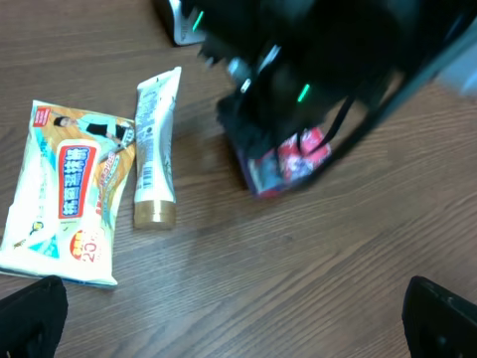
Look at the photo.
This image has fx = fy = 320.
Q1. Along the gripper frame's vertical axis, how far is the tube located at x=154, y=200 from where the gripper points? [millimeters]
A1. Down by 106mm.

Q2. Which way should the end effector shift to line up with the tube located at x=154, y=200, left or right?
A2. Left.

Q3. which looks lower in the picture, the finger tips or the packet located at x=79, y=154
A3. The finger tips.

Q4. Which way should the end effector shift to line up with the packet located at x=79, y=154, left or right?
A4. Left.

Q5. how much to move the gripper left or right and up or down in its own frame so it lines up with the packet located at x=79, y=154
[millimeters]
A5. Left by 167mm; down by 61mm.

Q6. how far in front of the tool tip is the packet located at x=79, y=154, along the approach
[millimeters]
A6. 265mm.

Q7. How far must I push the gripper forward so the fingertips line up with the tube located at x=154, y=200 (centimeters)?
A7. 24.1cm.

